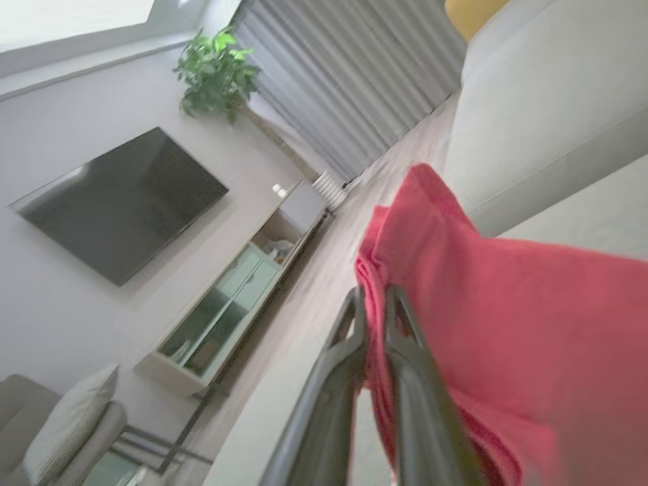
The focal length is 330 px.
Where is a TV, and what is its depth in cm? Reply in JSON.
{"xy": [119, 203], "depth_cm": 213.2}
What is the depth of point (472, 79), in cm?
119.7
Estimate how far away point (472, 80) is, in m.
1.161
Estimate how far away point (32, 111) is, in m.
2.054
